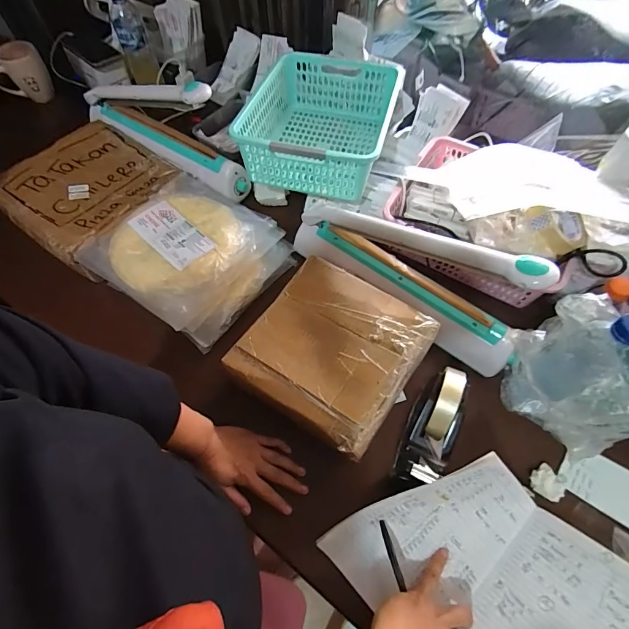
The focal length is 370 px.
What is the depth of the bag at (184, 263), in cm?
63.6
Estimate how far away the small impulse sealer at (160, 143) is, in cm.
71.3
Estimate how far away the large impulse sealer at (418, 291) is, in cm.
55.1
